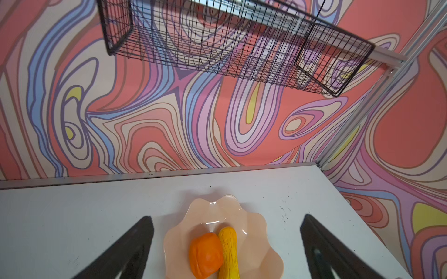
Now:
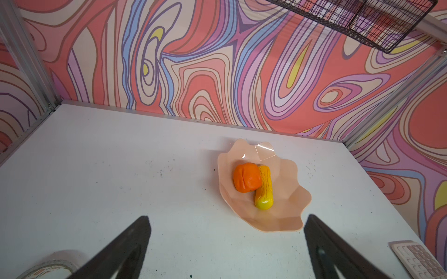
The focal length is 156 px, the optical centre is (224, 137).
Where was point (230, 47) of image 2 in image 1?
[172, 94]
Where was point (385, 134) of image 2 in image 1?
[354, 153]
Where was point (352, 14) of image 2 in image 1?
[297, 48]
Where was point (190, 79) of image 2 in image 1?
[132, 133]
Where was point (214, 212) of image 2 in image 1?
out of view
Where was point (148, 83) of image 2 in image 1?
[77, 146]
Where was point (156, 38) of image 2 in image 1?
[74, 98]
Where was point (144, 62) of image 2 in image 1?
[65, 125]
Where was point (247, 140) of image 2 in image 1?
[211, 191]
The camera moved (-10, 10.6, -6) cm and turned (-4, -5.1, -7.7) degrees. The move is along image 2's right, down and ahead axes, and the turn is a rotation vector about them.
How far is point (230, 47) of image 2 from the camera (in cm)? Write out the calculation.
Same point in image 1: (172, 94)
Lens distortion: small, but non-square pixels can throw off triangulation
Depth by eye ≈ 46.4 cm
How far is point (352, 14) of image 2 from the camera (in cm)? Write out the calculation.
Same point in image 1: (297, 48)
Lens distortion: small, but non-square pixels can throw off triangulation
Depth by eye ≈ 44.0 cm
